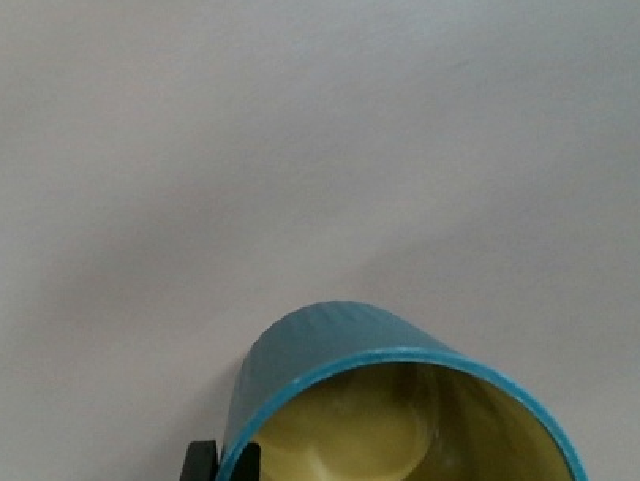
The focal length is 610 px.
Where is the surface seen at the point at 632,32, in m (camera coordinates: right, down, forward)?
(0.139, -0.093, 0.287)

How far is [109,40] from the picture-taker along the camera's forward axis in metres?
0.265

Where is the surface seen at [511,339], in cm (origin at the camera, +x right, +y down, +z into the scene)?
(8.9, 4.6, 29.4)

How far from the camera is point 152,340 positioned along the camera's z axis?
277 millimetres

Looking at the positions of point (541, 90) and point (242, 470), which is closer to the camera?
point (242, 470)

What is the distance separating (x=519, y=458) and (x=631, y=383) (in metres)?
0.172

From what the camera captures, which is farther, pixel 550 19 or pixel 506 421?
pixel 550 19

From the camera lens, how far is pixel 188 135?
10.70 inches

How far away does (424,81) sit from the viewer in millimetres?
280

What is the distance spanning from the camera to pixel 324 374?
0.126 meters

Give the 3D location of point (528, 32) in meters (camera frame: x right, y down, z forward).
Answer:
(0.092, -0.092, 0.282)

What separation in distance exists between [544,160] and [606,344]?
9.1cm

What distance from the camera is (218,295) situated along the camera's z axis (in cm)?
27.8

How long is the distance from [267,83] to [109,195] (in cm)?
8.7

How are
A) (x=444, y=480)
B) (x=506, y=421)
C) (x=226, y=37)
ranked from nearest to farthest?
(x=506, y=421) < (x=444, y=480) < (x=226, y=37)

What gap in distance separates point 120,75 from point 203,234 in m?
0.080

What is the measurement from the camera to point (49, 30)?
10.28 inches

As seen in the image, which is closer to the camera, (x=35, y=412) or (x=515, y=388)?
(x=515, y=388)

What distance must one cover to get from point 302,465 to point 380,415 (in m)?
0.031

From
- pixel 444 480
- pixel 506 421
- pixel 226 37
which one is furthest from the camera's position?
pixel 226 37

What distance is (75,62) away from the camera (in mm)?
263

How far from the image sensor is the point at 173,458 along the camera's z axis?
0.283m

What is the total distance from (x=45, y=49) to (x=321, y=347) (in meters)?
0.200
